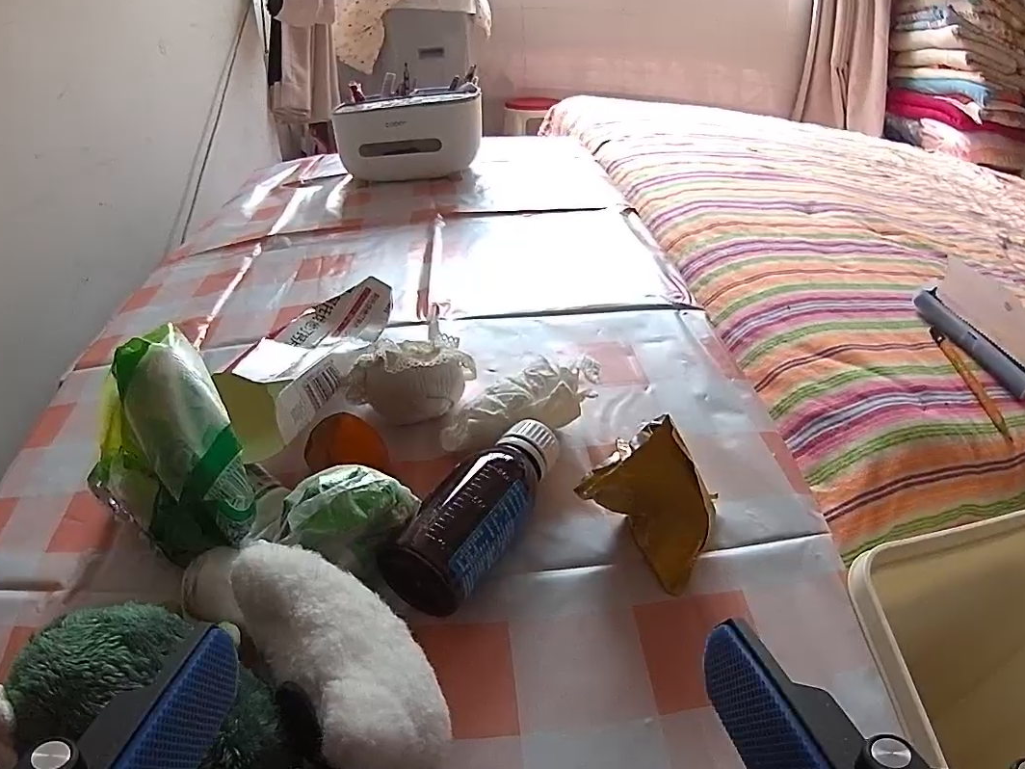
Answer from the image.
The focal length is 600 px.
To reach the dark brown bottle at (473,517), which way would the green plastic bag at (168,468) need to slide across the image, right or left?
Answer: right
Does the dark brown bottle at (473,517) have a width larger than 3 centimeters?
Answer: yes
